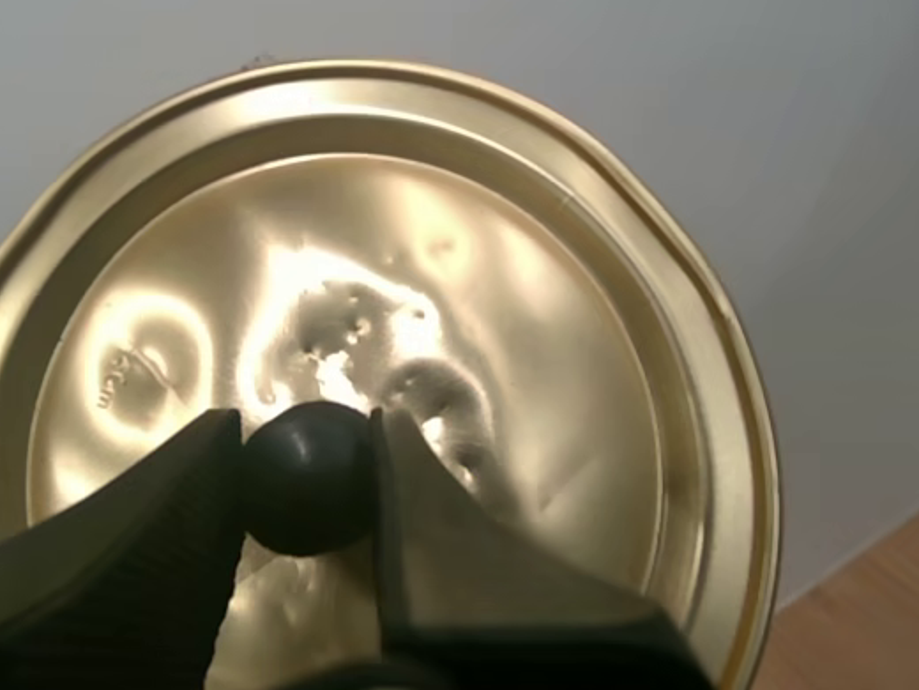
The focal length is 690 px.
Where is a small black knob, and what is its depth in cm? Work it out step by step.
Position in the image: (306, 462)
Edge pixels: (308, 404), (308, 554)
Span in pixels = 554 - 404 = 150 px
True span ≈ 2.5 cm
Depth = focal length × true span / span in pixels = 690 × 2.5 / 150 = 11.5 cm
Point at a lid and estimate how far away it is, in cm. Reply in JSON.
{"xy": [354, 232], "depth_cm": 14.6}
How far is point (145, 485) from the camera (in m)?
0.090
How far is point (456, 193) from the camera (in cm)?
14.7
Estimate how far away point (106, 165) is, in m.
0.145
